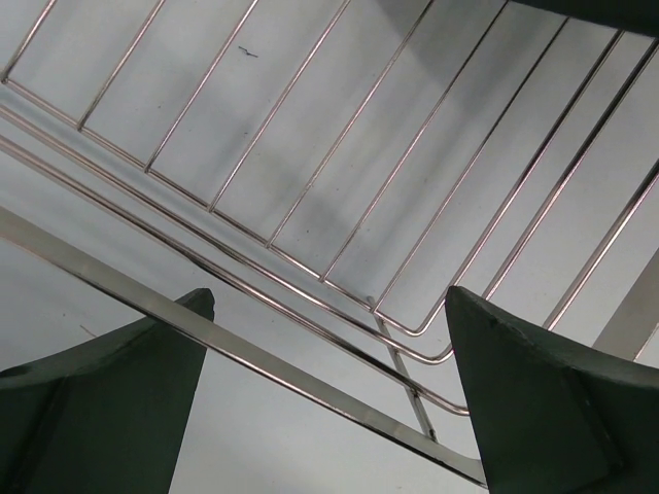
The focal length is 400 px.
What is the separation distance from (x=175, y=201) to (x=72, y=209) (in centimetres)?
4.6

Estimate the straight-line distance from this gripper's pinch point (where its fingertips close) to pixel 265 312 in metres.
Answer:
0.07

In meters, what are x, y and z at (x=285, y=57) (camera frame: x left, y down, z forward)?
(0.021, -0.090, 0.192)

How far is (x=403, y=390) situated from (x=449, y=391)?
2.9cm

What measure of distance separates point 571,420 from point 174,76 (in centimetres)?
19.4

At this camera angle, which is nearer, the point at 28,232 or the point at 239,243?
the point at 28,232

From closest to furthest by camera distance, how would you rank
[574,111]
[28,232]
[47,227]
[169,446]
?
1. [28,232]
2. [169,446]
3. [47,227]
4. [574,111]

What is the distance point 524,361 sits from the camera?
0.09 meters

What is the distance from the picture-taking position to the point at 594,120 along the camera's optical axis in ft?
0.74

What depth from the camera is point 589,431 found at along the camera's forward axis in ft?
0.21

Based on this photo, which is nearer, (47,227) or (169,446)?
(169,446)

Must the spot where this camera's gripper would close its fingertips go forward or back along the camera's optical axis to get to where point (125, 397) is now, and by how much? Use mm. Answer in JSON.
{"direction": "back", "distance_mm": 58}

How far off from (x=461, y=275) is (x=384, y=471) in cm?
12.6

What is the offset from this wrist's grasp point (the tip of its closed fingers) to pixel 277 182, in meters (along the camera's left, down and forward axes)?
(0.024, -0.049, 0.050)

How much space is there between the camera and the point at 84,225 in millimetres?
186

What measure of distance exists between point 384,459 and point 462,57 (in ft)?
0.75

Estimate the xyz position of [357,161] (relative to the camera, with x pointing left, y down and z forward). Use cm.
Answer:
(-1.4, -4.3, 20.5)

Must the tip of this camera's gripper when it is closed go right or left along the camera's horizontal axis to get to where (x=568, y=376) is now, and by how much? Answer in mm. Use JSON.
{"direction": "right", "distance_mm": 44}

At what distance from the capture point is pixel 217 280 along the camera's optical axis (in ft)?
0.66

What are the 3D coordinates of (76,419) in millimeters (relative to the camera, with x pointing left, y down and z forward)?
(48, 33, 74)

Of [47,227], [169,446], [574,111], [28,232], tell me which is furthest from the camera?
[574,111]

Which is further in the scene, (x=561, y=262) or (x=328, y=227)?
(x=561, y=262)

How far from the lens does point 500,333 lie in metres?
0.10

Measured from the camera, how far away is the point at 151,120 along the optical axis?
7.28 inches

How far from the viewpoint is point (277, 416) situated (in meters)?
0.22

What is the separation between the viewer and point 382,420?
0.11 metres

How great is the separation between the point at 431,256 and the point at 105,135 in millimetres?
172
